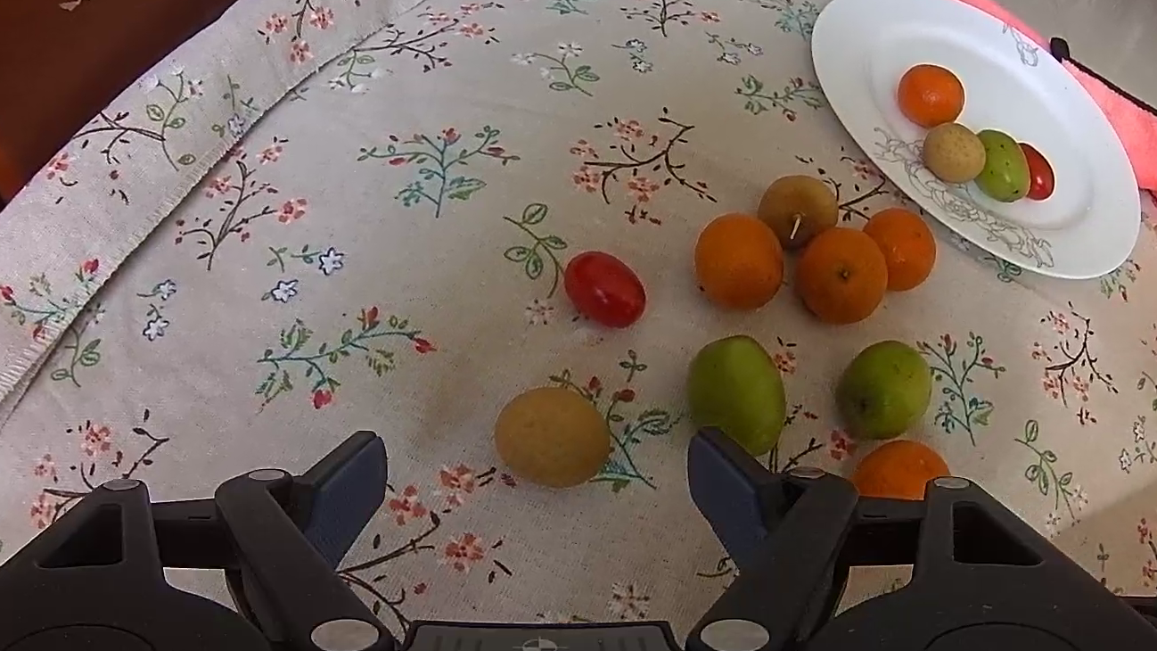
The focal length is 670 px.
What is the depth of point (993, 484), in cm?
18.9
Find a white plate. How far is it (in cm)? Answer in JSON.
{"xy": [870, 34], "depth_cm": 31.6}
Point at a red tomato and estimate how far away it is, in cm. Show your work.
Location: (603, 287)
Edges: (572, 258), (635, 320)
Size in pixels = √((635 − 572)² + (320 − 258)²) = 88 px
True size ≈ 2.8 cm
Distance = focal length × true size ÷ size in pixels = 670 × 2.8 ÷ 88 = 21.3 cm
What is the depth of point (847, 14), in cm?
31.8
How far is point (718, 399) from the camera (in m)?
0.183
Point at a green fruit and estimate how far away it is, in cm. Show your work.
Location: (736, 388)
Edges: (690, 363), (786, 414)
Size in pixels = √((786 − 690)² + (414 − 363)²) = 109 px
True size ≈ 3.2 cm
Distance = focal length × true size ÷ size in pixels = 670 × 3.2 ÷ 109 = 19.7 cm
